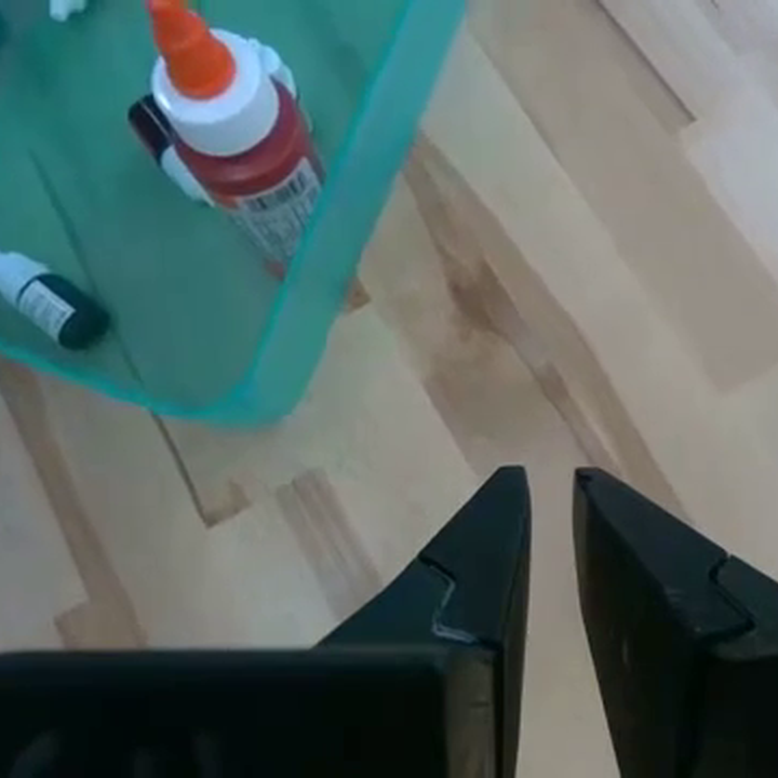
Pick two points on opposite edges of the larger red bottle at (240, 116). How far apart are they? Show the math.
True size ≈ 3.3 cm
Opposite edges: (182, 156), (284, 86)
Apparent size = √((284 − 182)² + (156 − 86)²) = 124 px
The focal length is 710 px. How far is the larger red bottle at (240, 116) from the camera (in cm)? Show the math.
Depth = focal length × true size / apparent size = 710 × 3.3 / 124 = 18.9 cm
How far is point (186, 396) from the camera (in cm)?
24.9
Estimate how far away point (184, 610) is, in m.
0.233
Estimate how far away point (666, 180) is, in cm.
27.0
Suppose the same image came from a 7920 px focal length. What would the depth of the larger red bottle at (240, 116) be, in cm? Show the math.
Depth = focal length × true size / apparent size = 7920 × 3.3 / 124 = 210.8 cm
